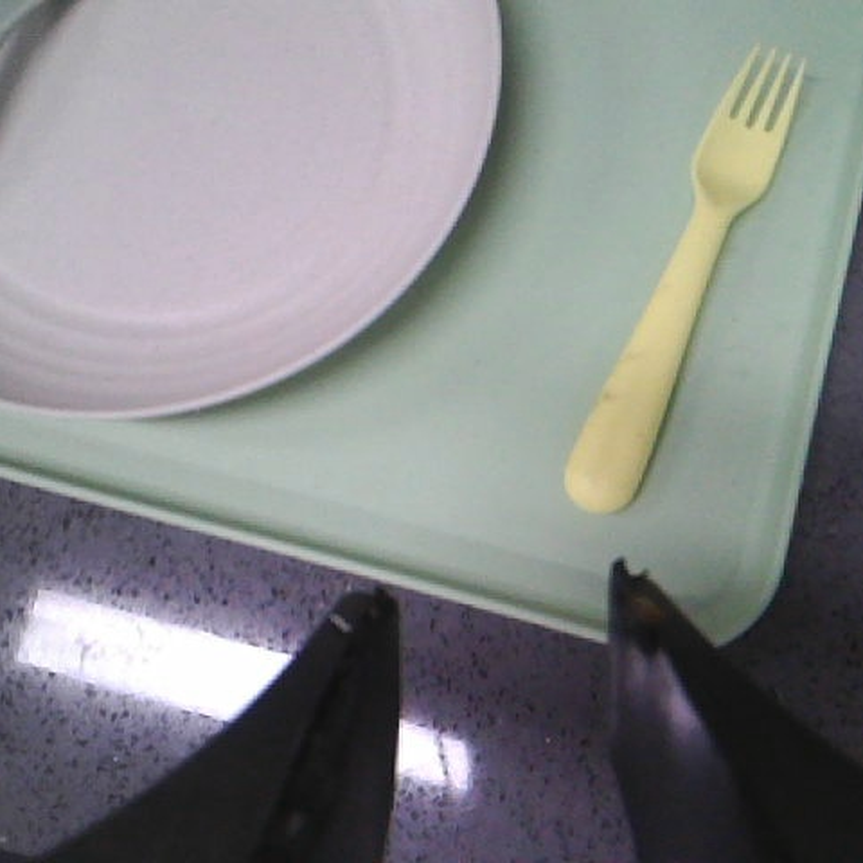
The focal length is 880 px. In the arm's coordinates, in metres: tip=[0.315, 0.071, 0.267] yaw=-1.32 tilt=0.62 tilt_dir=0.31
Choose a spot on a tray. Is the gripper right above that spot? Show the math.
Tray: at (401, 462)
Going straight down, the gripper lands at: (523, 649)
Error right in the picture: about -0.036 m
Error up in the picture: about 0.057 m
Picture right, in the arm's axes = (cos(yaw), sin(yaw)) = (cos(-1.32), sin(-1.32)) = (0.248, -0.969)
Picture up, in the arm's axes = (-sin(yaw), cos(yaw)) = (0.969, 0.248)
Move = error right * picture right + error up * picture up = -0.036 * (0.248, -0.969) + 0.057 * (0.969, 0.248) = (0.046, 0.049) m
Target = tip + move = (0.315, 0.071) + (0.046, 0.049) = (0.361, 0.120) m
Length of the move = sqrt(0.046^2 + 0.049^2) = 0.067 m
Lined up (within 0.02 m)? 0.067 >= 0.02, so no
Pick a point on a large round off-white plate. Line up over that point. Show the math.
Large round off-white plate: at (209, 184)
Going straight down, the gripper lands at: (523, 649)
Error right in the picture: about -0.099 m
Error up in the picture: about 0.149 m
Picture right, in the arm's axes = (cos(yaw), sin(yaw)) = (cos(-1.32), sin(-1.32)) = (0.248, -0.969)
Picture up, in the arm's axes = (-sin(yaw), cos(yaw)) = (0.969, 0.248)
Move = error right * picture right + error up * picture up = -0.099 * (0.248, -0.969) + 0.149 * (0.969, 0.248) = (0.120, 0.133) m
Target = tip + move = (0.315, 0.071) + (0.120, 0.133) = (0.435, 0.204) m
Length of the move = sqrt(0.120^2 + 0.133^2) = 0.179 m
Lined up to begin with (within 0.02 m)? 0.179 >= 0.02, so no
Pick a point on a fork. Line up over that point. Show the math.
Fork: at (736, 157)
Going straight down, the gripper lands at: (523, 649)
Error right in the picture: about 0.074 m
Error up in the picture: about 0.155 m
Picture right, in the arm's axes = (cos(yaw), sin(yaw)) = (cos(-1.32), sin(-1.32)) = (0.248, -0.969)
Picture up, in the arm's axes = (-sin(yaw), cos(yaw)) = (0.969, 0.248)
Move = error right * picture right + error up * picture up = 0.074 * (0.248, -0.969) + 0.155 * (0.969, 0.248) = (0.169, -0.033) m
Target = tip + move = (0.315, 0.071) + (0.169, -0.033) = (0.484, 0.038) m
Length of the move = sqrt(0.169^2 + (-0.033)^2) = 0.172 m
Lined up to begin with (within 0.02 m)? 0.172 >= 0.02, so no
